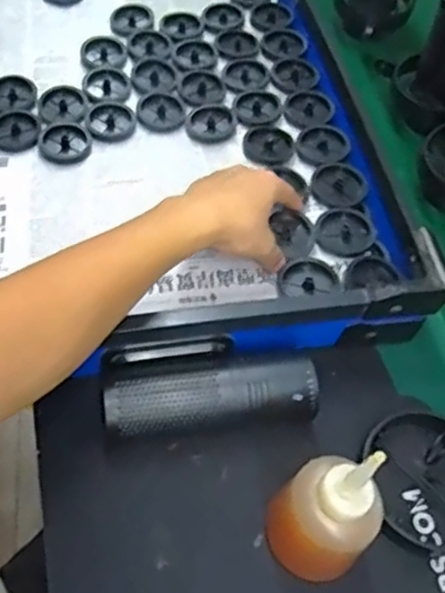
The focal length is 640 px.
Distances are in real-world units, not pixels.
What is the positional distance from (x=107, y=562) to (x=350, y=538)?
0.589ft

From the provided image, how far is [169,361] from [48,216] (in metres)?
0.195

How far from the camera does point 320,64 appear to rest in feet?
2.400

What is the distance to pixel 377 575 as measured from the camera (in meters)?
0.497

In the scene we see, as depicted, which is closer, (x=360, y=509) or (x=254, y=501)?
(x=360, y=509)

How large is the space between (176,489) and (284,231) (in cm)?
24.4

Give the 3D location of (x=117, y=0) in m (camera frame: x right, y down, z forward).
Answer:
(-0.136, -0.386, 0.784)

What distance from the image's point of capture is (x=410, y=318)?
1.811 ft

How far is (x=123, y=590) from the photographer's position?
47.8 centimetres

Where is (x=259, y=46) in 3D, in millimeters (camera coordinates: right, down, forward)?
(46, -304, 751)

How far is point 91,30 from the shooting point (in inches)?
29.75

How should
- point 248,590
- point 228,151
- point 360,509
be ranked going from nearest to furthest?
point 360,509 → point 248,590 → point 228,151

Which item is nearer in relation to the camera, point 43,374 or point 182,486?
point 43,374

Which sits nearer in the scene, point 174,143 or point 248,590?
point 248,590

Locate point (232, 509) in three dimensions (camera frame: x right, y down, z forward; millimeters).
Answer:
(6, 158, 506)

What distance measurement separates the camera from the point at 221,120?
67.8 cm

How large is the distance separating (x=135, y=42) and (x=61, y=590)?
1.911 feet

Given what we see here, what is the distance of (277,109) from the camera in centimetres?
69.0

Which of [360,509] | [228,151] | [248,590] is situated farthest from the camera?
[228,151]

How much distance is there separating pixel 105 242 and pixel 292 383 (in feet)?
0.598

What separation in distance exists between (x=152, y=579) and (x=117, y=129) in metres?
0.427

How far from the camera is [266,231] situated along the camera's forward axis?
1.673 feet

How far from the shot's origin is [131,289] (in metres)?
0.457
